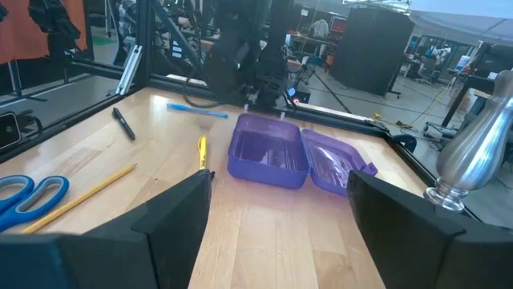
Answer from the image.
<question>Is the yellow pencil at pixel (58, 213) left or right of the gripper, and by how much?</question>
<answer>It's 9.0 in to the left.</answer>
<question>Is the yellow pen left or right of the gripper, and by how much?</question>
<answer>It's 4.5 in to the left.</answer>
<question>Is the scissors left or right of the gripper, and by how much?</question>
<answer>It's 10.1 in to the left.</answer>
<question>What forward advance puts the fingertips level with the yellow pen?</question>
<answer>About 14.4 in along the axis.</answer>
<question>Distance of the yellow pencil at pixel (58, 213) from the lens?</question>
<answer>11.2 in from the camera.</answer>
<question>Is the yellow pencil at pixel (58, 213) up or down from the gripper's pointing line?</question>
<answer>The gripper should go down.</answer>
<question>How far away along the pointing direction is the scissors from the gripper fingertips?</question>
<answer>Around 4.9 in to go.</answer>
